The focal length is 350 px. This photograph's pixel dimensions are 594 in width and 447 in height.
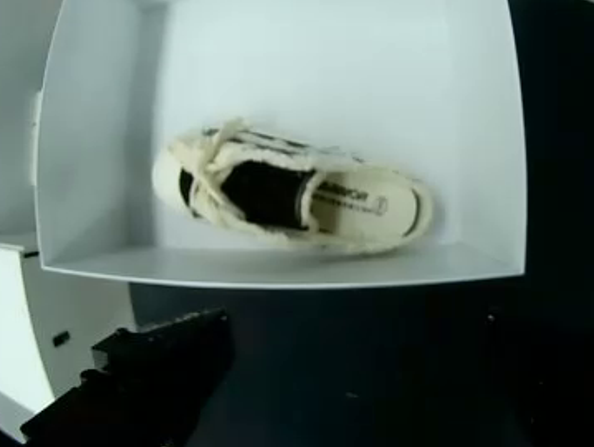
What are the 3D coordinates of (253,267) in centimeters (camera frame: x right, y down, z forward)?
(-3.3, 3.4, 26.7)

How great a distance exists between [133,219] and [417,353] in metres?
0.35

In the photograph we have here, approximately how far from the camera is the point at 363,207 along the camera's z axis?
1.001 feet

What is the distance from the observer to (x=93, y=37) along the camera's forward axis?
27.9 centimetres

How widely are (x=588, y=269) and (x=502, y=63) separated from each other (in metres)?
0.28

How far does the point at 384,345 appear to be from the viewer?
0.35 meters

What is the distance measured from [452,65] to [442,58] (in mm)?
13

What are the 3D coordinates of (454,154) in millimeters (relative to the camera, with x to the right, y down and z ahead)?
(154, -67, 316)

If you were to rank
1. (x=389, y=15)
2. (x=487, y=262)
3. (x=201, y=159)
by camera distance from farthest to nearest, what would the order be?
(x=389, y=15), (x=201, y=159), (x=487, y=262)

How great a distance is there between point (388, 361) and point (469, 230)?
165mm

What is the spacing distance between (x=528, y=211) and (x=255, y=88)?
0.32m

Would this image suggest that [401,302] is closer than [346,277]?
No

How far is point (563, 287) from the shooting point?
0.31 meters

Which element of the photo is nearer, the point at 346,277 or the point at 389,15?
the point at 346,277

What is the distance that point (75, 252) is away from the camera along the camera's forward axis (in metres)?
0.29

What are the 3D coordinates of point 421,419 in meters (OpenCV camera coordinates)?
(0.135, 0.236, 0.348)

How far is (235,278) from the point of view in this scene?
0.762ft

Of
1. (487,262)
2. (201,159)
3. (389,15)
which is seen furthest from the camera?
(389,15)

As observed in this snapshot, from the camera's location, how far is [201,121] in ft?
1.16

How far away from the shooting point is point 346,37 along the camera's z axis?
320 mm

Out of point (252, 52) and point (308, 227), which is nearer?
point (308, 227)

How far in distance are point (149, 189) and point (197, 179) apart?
11.7 centimetres

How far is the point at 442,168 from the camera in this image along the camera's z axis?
0.32 m
